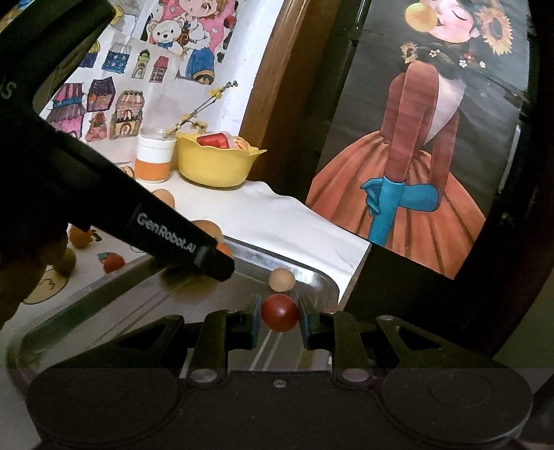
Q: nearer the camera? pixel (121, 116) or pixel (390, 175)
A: pixel (121, 116)
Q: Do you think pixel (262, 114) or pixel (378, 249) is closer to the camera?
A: pixel (262, 114)
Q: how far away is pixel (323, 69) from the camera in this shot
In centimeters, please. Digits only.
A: 71.7
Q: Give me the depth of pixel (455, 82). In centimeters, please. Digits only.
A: 56.2
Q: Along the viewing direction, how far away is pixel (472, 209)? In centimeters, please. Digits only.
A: 65.8
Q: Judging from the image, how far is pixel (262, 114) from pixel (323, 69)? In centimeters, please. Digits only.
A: 31.0
